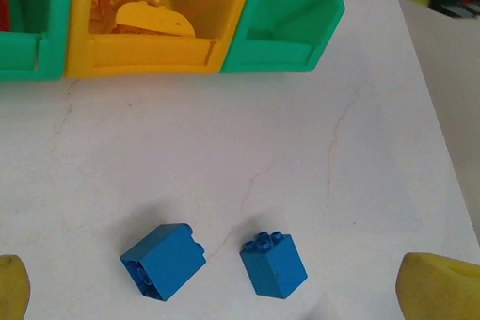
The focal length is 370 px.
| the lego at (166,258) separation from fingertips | 5.7 inches |
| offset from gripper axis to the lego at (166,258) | left: 1.1 inches, then down: 3.8 inches |
